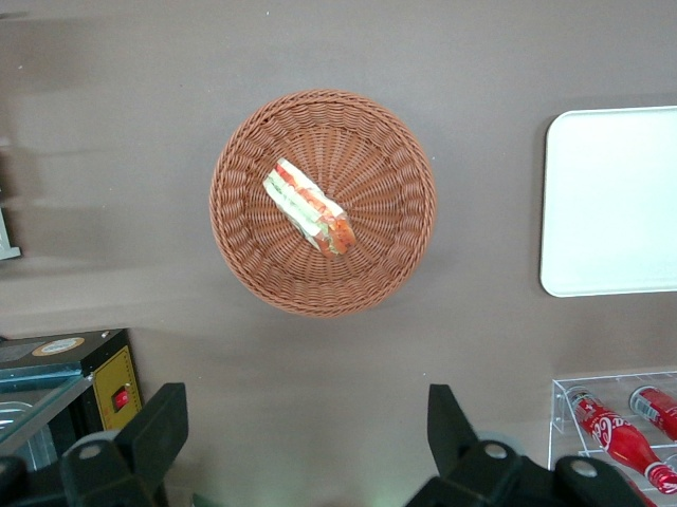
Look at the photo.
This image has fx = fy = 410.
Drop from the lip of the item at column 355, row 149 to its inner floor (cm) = 4.7
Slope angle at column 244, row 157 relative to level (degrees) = 62
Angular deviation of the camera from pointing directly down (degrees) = 10
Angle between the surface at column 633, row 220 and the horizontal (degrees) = 0
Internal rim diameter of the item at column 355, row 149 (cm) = 27.7
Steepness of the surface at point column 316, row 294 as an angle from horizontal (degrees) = 53
